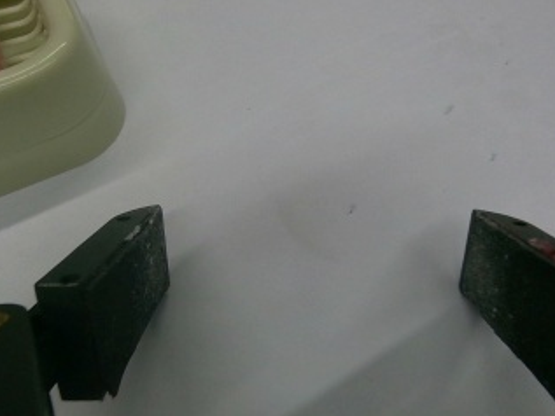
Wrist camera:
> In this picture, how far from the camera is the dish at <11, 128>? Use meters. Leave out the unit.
0.098
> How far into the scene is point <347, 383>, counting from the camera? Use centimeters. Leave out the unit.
9.0
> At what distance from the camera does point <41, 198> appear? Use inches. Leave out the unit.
4.4
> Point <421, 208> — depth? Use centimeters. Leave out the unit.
11.3
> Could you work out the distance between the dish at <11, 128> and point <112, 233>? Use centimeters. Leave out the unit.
5.1
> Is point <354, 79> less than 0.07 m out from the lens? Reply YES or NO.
NO
